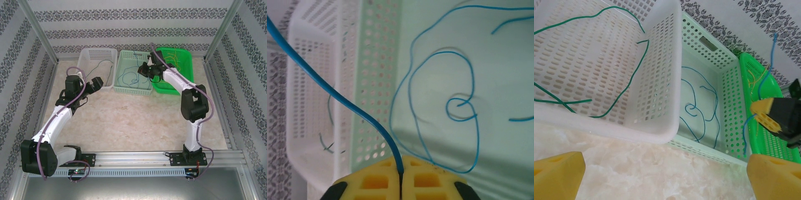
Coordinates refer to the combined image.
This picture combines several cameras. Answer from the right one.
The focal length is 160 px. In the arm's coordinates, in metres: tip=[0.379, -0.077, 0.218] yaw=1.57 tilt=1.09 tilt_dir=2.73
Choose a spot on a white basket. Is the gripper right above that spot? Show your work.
White basket: pixel (658, 62)
Going straight down, the gripper lands at: (579, 176)
Gap right in the picture ≈ 0.080 m
Gap up in the picture ≈ 0.207 m
Picture right, in the arm's axes = (cos(yaw), sin(yaw)) = (cos(1.57), sin(1.57)) = (0.001, 1.000)
Picture up, in the arm's axes = (-sin(yaw), cos(yaw)) = (-1.000, 0.001)
Move = gap right * picture right + gap up * picture up = 0.080 * (0.001, 1.000) + 0.207 * (-1.000, 0.001) = (-0.207, 0.080) m
Target = tip + move = (0.379, -0.077) + (-0.207, 0.080) = (0.172, 0.003) m
Distance to move = sqrt((-0.207)^2 + 0.080^2) = 0.222 m
Lined up (within 0.02 m)? 0.222 >= 0.02, so no
